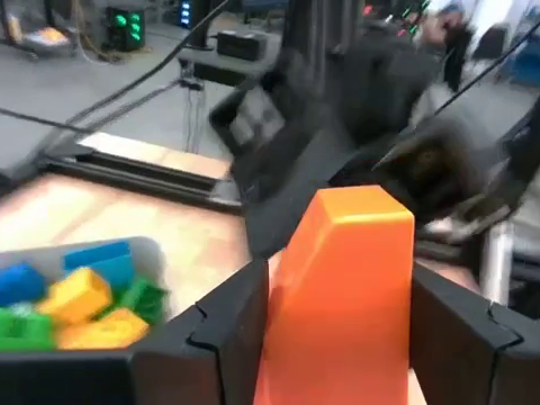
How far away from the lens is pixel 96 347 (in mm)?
331

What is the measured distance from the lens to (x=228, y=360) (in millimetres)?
65

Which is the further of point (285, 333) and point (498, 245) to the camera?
point (498, 245)

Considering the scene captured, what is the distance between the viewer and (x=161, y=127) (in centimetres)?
296.2

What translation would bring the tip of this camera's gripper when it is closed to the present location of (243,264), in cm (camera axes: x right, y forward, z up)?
(-5.4, 41.4, -6.9)

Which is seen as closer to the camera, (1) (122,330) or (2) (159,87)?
(1) (122,330)

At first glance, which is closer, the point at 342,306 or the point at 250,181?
the point at 342,306

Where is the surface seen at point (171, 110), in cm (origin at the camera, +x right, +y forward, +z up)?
(-86.8, 330.1, 81.4)

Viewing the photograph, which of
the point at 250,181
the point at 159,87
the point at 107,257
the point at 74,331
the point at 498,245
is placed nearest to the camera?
the point at 250,181

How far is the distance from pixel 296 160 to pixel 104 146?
2.097ft

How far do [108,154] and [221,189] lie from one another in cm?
22.4

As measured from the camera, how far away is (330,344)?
9.1 cm

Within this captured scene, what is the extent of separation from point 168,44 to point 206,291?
5.255m

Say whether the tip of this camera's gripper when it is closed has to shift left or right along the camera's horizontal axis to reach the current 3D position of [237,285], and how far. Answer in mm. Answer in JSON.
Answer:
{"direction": "left", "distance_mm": 25}

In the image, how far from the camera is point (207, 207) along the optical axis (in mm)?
619

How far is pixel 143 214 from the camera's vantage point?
1.908 ft

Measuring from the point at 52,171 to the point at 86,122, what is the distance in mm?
2536

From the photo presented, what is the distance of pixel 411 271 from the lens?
0.283 feet

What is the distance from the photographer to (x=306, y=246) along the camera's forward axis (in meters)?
0.092

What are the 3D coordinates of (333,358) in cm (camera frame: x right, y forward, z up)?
(1.6, 9.2, -4.0)

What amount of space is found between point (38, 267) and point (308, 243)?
0.389 meters

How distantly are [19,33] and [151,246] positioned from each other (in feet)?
14.637

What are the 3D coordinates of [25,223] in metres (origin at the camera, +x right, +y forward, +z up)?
(-0.338, 0.523, -0.029)

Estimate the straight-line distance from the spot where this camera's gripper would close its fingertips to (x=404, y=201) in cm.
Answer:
10.6

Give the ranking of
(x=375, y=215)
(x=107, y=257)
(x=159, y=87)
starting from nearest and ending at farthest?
(x=375, y=215)
(x=107, y=257)
(x=159, y=87)

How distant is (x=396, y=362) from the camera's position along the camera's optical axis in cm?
9.0

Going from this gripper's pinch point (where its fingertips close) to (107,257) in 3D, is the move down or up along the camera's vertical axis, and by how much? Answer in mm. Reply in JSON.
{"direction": "down", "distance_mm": 37}
